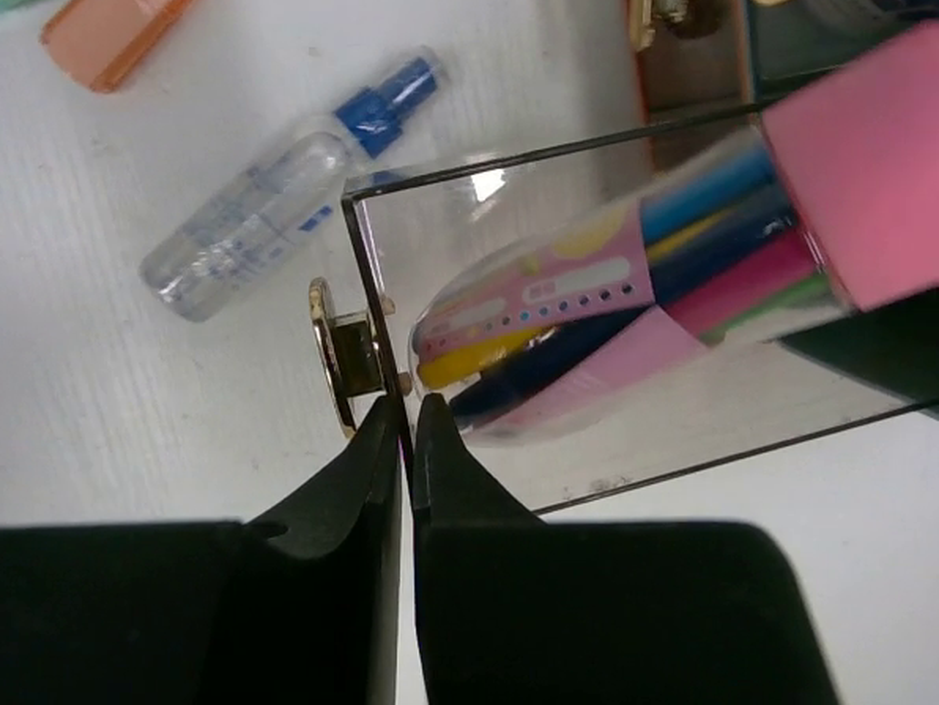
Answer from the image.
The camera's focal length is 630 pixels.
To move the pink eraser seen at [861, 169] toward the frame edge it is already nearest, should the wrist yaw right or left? left
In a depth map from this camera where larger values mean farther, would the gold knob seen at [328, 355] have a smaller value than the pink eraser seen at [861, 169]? no
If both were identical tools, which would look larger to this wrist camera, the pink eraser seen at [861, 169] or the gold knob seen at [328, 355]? the pink eraser
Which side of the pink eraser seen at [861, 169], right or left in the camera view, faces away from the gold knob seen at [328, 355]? right
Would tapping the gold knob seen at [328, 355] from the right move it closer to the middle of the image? no
